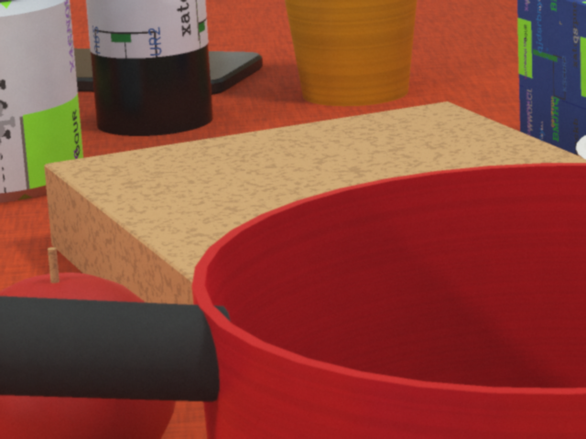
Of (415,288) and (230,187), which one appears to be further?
(230,187)

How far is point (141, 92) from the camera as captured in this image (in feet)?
3.22

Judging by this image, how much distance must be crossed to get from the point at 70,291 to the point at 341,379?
0.18 metres

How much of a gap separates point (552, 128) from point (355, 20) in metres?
0.16

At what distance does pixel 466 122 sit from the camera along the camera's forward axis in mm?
836

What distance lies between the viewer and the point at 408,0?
102.0 centimetres

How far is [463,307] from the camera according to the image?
551 millimetres

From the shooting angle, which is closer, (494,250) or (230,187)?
(494,250)

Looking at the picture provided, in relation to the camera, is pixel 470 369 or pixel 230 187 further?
pixel 230 187

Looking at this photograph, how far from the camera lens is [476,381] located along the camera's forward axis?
557mm

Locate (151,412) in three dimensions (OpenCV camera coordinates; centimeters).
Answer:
(-4.0, 5.5, 56.5)

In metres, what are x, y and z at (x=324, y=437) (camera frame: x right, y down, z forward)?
(0.007, 0.045, 0.408)

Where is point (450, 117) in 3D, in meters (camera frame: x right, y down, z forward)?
(0.067, -0.044, 0.845)

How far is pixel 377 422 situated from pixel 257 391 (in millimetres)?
34

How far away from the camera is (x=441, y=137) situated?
32.00 inches

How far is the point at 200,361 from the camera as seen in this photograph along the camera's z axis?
43.6 cm

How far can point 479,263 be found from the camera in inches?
21.59

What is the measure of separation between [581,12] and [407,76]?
202 mm

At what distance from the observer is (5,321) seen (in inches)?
16.75

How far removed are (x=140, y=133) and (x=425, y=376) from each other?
0.46m

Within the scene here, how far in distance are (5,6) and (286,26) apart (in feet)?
1.31
